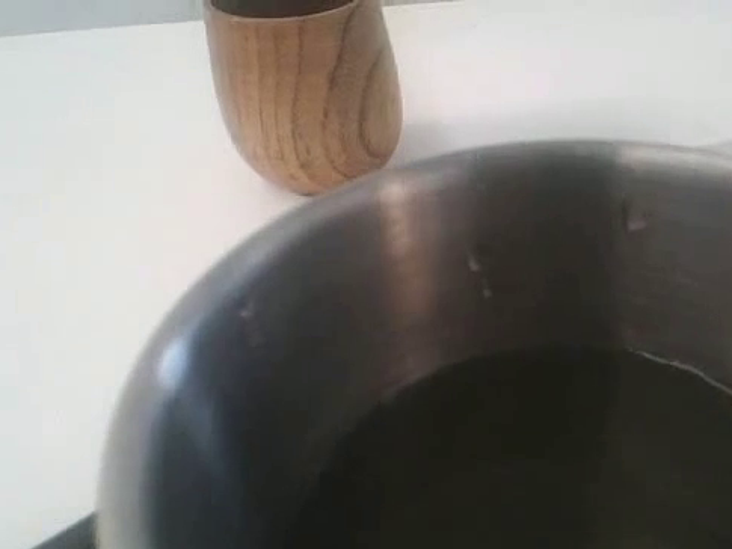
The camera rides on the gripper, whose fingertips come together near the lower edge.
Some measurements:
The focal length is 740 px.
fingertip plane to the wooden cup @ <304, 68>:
197mm
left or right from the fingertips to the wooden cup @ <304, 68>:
Left
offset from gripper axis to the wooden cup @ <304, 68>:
Left by 66mm, then up by 65mm
